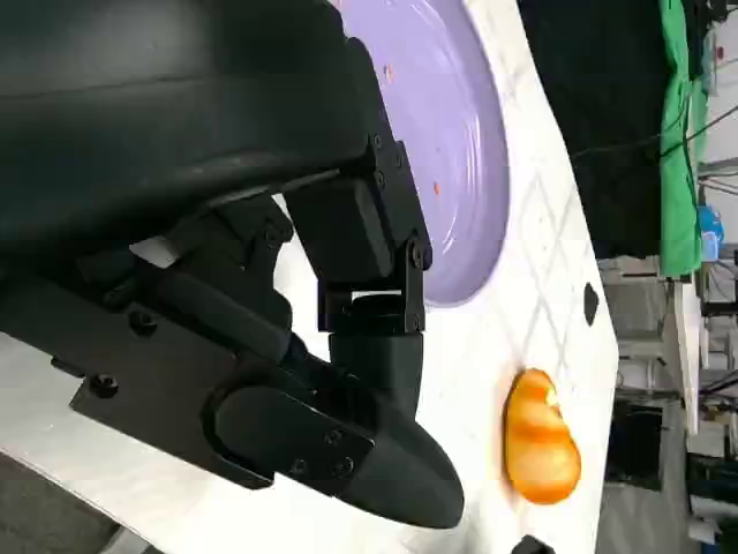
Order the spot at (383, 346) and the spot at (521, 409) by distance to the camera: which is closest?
the spot at (383, 346)
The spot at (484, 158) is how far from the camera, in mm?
approx. 342 mm
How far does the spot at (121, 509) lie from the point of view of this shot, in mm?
approx. 148 mm
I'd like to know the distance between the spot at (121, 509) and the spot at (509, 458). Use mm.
approx. 303 mm
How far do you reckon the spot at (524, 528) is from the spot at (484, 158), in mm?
approx. 329 mm
